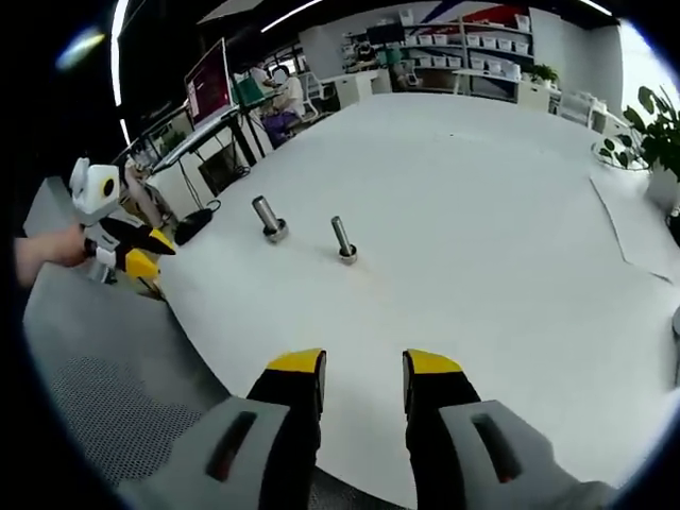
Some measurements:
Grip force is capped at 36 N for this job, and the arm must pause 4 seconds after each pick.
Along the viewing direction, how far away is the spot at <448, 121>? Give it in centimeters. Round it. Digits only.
49
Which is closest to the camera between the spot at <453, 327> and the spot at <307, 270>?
spot at <453, 327>
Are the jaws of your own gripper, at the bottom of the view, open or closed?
Open
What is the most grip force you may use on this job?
You may use at most 36 N of grip force.
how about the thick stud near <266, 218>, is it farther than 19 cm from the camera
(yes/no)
Yes
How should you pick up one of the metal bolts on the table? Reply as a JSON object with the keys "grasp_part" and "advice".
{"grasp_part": "shaft", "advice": "Close the jaws squarely on the shaft and grip firmly so the smooth metal does not slip."}
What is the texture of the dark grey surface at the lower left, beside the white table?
It has a fine mesh-like texture of tiny dots or holes.
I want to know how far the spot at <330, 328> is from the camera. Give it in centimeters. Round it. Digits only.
20
